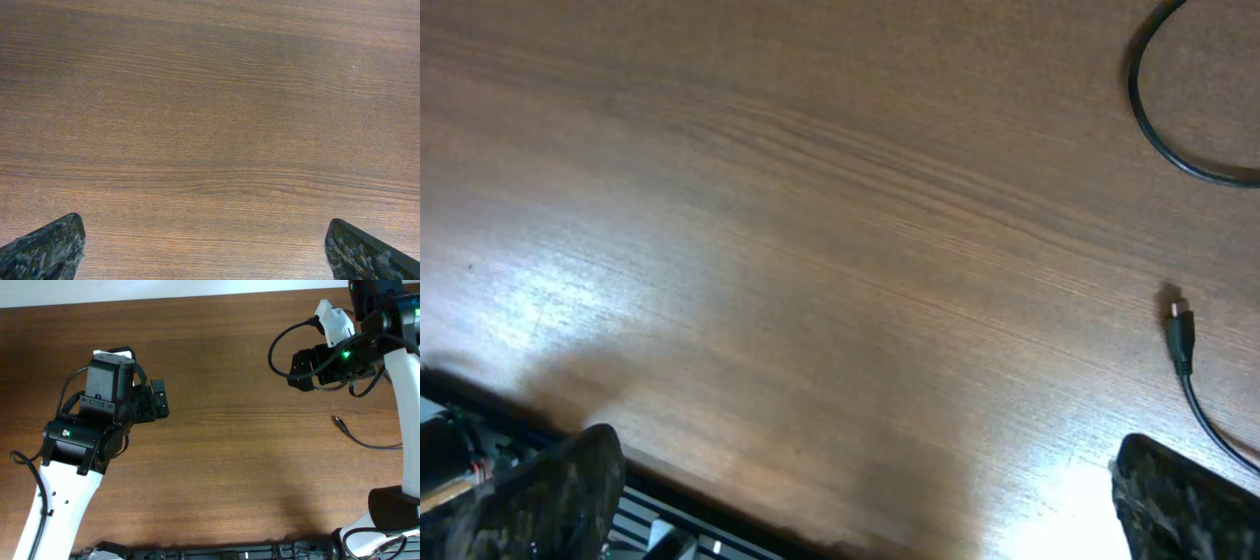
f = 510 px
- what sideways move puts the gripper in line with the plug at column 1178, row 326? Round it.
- 20 centimetres to the right to line up with the plug at column 1178, row 326.
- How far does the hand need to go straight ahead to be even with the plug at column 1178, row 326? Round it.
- Around 23 centimetres to go.
